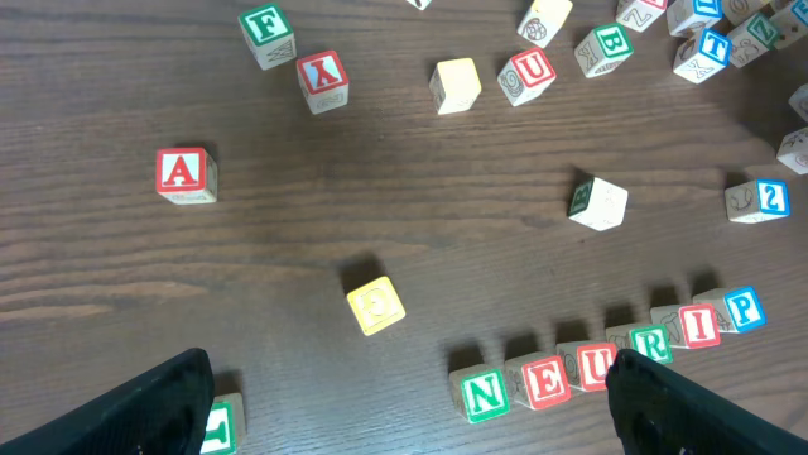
Is the width of the yellow-faced cube at (x=376, y=307) larger than 60 millimeters?
Answer: no
Is the gripper opening of 26 millimeters too narrow to fit around the yellow cube at (x=456, y=87)?
Answer: yes
In the photo, compared with the yellow-faced cube at (x=376, y=307), is the yellow cube at (x=456, y=87) down or up?
Answer: up
